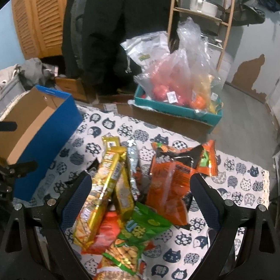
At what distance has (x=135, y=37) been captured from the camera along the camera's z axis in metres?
0.421

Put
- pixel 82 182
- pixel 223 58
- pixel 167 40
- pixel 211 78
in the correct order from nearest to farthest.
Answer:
pixel 82 182, pixel 211 78, pixel 167 40, pixel 223 58

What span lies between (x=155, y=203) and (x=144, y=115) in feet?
1.279

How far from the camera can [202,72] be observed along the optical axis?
1.239 feet

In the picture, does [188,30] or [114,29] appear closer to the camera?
[188,30]

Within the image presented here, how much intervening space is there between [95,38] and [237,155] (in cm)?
108.4

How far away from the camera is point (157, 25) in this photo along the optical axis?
43.0 centimetres

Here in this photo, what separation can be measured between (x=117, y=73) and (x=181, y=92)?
36.1cm

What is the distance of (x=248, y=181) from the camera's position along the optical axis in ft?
0.903

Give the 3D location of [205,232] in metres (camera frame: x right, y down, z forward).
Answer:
(0.153, 0.218, 0.230)

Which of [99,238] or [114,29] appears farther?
[114,29]

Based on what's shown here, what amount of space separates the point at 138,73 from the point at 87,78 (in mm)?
244

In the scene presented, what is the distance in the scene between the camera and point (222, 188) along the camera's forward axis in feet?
0.926

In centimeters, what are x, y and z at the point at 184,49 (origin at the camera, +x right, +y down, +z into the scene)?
(14.3, -29.4, 34.3)

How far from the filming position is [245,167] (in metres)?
0.291

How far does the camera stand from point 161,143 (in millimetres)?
343

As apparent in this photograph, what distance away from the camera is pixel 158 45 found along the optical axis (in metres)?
0.487
